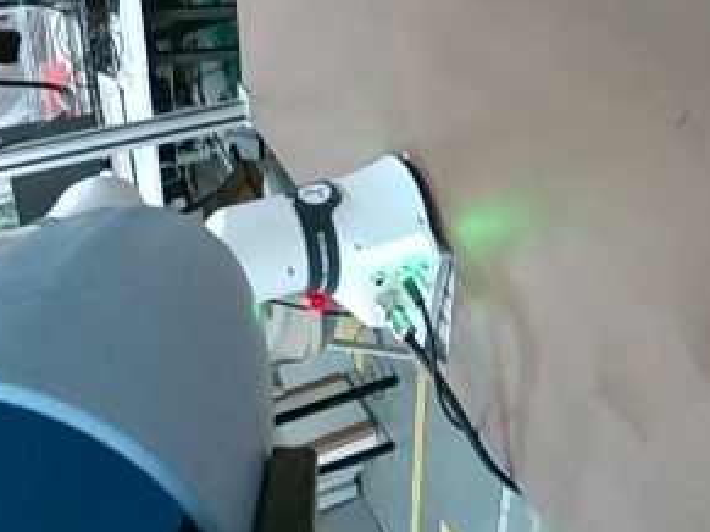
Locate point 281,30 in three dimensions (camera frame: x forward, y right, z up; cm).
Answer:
(143.7, -11.5, 36.7)

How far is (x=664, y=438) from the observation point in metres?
0.786

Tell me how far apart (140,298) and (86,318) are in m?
0.015

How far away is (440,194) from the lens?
1.056 meters

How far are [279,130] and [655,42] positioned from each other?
991mm

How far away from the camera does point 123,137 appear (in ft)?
6.106

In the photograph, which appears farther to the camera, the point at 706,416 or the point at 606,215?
the point at 606,215

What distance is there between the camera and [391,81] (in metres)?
1.108

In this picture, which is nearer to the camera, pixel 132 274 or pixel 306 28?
pixel 132 274

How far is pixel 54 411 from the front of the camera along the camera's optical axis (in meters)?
0.120

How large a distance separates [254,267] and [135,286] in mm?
879

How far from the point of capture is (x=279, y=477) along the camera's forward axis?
0.152m

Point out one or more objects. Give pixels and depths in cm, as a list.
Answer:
- cup [1,420]: 18.4 cm

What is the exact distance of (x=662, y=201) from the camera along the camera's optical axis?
2.310ft

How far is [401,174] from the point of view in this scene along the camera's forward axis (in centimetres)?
109.6

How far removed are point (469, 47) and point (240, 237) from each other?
1.059 feet

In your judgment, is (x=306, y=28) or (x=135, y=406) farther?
(x=306, y=28)

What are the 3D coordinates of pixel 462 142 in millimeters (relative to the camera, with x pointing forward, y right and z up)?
(978, 111, 129)
